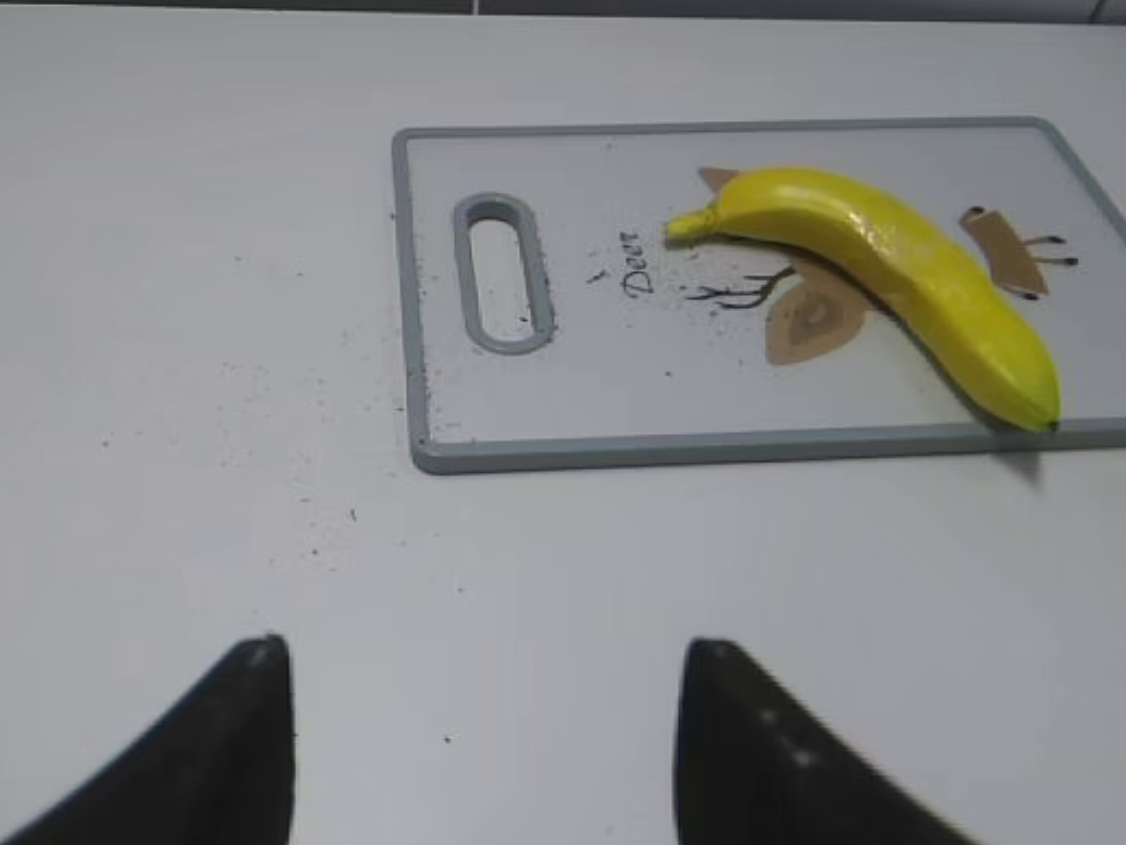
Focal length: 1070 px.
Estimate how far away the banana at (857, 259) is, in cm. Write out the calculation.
Physical size: about 16.7 cm
Opposite edges: (723, 186), (1055, 367)
Size in pixels = sqrt((1055 - 723)^2 + (367 - 186)^2) = 378 px
Depth = focal length * physical size / size in pixels = 1070 * 16.7 / 378 = 47.3 cm
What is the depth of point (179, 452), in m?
0.425
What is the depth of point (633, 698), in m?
0.365
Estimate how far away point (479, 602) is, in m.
0.387
